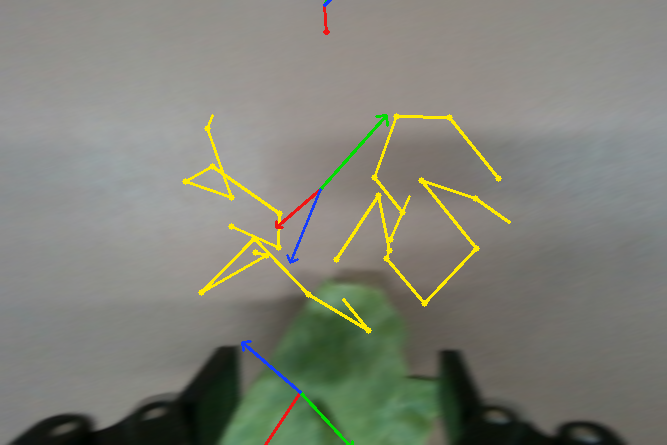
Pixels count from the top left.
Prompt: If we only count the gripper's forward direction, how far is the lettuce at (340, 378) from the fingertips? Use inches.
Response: Approx. 0.6 inches.

